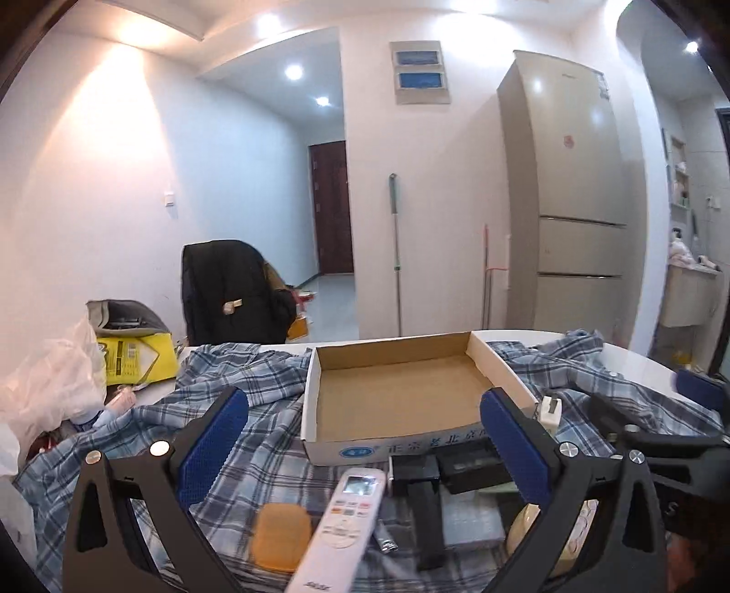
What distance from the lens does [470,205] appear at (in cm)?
144.4

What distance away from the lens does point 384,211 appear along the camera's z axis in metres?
1.555

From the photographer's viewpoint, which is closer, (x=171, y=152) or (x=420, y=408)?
(x=420, y=408)

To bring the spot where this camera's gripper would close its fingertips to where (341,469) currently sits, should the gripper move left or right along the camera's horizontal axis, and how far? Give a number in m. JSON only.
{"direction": "left", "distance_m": 0.022}

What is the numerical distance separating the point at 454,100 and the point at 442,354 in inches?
62.65

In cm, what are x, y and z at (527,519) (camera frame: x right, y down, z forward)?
(11.4, 14.8, 12.9)

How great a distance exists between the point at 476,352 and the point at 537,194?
0.975 meters

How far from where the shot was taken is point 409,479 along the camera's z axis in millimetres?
190

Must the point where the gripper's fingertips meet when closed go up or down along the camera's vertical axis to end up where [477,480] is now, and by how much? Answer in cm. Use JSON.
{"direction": "down", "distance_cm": 9.6}

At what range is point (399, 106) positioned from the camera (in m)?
1.333

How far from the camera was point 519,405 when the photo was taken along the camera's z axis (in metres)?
0.268

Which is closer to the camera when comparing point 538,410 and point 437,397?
point 538,410

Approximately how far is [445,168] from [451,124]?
0.936 ft

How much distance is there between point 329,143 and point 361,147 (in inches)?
114.76

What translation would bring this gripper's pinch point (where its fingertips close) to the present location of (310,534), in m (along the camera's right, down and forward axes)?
(-0.040, 0.136, 0.027)

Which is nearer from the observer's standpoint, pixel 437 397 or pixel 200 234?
pixel 437 397

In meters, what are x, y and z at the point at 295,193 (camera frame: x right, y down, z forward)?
(-0.969, -1.610, 3.618)

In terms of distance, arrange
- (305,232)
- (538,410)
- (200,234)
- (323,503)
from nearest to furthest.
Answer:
(323,503) < (538,410) < (200,234) < (305,232)

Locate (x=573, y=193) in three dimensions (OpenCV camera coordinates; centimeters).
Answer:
(89.8, -49.3, 88.4)

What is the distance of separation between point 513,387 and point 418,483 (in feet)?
0.575

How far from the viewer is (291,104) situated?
2690mm

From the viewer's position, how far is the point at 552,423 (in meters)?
0.201

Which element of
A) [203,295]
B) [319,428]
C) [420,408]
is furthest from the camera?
[203,295]

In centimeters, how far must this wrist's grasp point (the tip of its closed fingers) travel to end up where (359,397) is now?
22.6

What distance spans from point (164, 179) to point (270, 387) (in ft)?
6.344

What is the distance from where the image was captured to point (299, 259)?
3.804 metres

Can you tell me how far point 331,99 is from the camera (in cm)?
268.0
